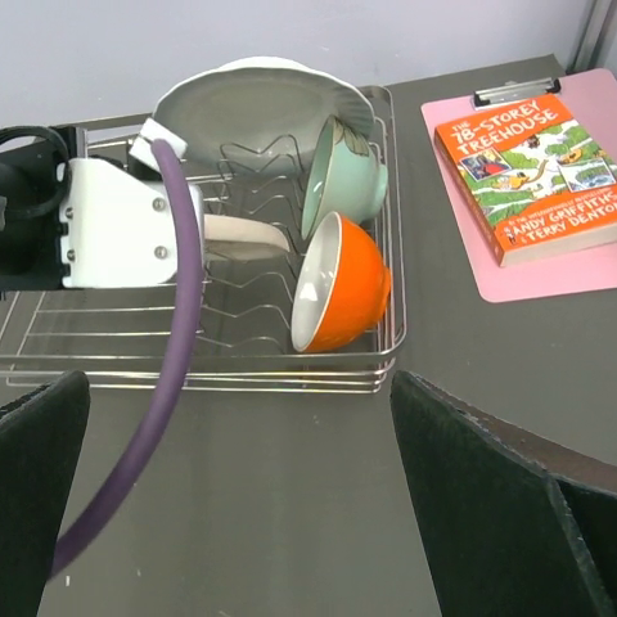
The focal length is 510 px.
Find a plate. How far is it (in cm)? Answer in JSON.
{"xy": [253, 112], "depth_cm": 44.9}
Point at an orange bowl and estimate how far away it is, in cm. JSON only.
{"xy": [345, 282], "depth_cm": 35.6}
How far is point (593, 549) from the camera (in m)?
0.063
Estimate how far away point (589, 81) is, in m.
0.591
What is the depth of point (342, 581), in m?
0.368
